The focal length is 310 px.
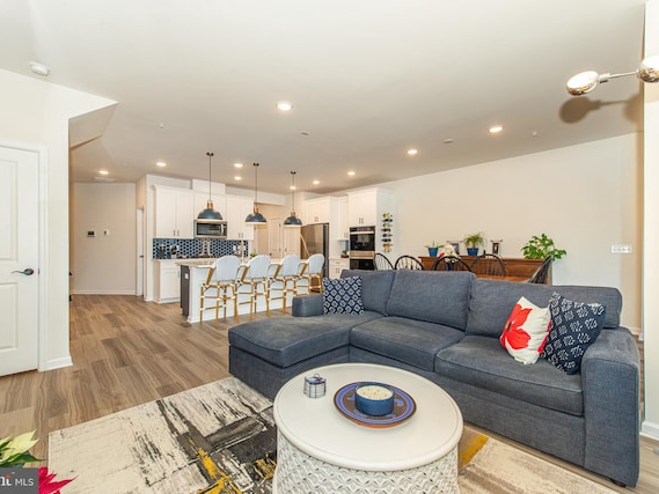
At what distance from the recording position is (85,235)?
722cm

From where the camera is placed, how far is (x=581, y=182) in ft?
15.1

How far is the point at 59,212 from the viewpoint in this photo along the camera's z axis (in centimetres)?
305

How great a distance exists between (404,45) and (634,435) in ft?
8.99

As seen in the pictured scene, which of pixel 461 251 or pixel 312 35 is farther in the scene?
pixel 461 251

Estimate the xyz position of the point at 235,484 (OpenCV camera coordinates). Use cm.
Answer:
(-47, 120, 157)

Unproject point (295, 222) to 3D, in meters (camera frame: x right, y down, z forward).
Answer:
(-0.67, -0.48, 6.17)

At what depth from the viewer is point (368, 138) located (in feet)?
14.2

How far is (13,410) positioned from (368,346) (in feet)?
8.79

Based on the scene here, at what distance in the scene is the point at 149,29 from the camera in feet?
7.14

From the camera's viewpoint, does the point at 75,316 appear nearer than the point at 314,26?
No

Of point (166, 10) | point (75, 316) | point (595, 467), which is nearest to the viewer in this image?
point (595, 467)

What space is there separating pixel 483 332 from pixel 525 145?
348 cm

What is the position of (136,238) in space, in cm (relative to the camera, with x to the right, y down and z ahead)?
(-453, -19, 728)

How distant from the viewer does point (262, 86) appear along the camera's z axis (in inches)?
115

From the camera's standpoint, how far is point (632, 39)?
2.31 m

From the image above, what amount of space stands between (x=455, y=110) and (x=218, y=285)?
397 cm

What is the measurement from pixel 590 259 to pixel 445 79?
12.1 feet

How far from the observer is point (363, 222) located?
6853 millimetres

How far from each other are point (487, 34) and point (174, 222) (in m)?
6.26

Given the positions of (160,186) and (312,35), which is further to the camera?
(160,186)

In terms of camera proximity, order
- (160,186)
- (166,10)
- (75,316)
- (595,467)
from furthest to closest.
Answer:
(160,186) > (75,316) > (166,10) > (595,467)

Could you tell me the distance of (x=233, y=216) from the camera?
290 inches
